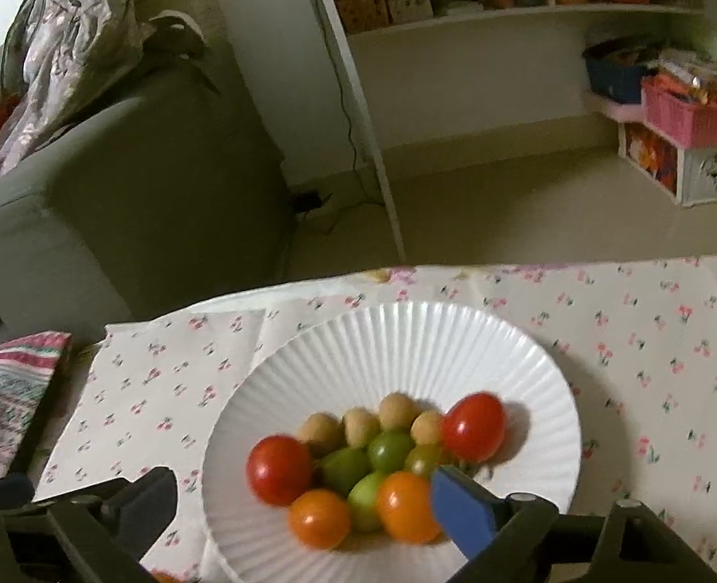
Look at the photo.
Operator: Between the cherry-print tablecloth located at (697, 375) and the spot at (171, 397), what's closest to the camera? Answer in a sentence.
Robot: Comparing the cherry-print tablecloth located at (697, 375) with the spot at (171, 397), the nearer to the camera is the cherry-print tablecloth located at (697, 375).
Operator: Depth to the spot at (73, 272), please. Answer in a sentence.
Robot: The spot at (73, 272) is at a depth of 16.3 inches.
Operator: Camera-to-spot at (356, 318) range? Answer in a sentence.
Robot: In camera coordinates, the spot at (356, 318) has a depth of 13.0 inches.
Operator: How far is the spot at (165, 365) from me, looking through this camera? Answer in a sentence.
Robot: The camera is separated from the spot at (165, 365) by 16.0 inches.
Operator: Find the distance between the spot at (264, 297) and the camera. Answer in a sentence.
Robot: The depth of the spot at (264, 297) is 17.4 inches.
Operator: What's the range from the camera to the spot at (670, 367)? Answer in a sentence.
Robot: The range from the camera to the spot at (670, 367) is 11.0 inches.
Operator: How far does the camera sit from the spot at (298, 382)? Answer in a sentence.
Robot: The spot at (298, 382) sits 12.2 inches from the camera.
